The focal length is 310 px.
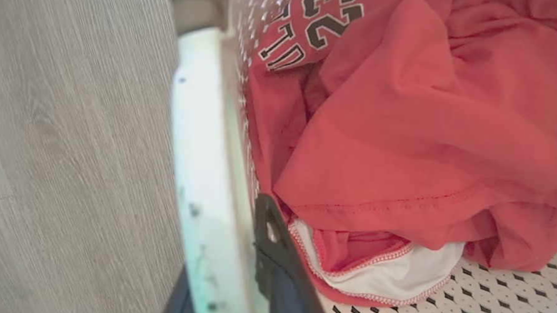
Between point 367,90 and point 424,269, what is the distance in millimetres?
120

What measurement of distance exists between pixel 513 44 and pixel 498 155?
62 mm

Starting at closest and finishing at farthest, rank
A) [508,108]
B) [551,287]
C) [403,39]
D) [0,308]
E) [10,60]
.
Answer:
[403,39] < [508,108] < [551,287] < [10,60] < [0,308]

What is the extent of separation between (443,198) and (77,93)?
398 mm

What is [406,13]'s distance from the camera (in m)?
0.118

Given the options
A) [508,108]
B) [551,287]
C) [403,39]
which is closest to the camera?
[403,39]

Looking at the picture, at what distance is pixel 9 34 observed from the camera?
0.334m

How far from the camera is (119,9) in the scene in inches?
13.82

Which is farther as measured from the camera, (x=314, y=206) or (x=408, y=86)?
(x=314, y=206)

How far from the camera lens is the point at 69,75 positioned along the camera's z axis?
352 millimetres

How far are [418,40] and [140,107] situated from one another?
1.109ft

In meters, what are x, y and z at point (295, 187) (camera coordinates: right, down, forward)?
(0.008, 0.015, 0.152)

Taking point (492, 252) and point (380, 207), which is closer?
point (380, 207)

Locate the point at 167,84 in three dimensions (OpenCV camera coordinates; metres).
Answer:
(-0.138, -0.090, 0.373)

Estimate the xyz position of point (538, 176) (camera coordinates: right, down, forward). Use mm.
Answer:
(117, 9, 143)

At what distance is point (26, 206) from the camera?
1.206ft

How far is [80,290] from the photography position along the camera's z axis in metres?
0.397

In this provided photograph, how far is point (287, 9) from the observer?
15.0cm

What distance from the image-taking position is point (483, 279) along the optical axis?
0.635 ft

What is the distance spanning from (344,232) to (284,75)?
93mm

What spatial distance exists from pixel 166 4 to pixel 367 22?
0.307 metres

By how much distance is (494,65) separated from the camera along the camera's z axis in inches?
5.90

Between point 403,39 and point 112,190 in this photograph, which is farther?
point 112,190
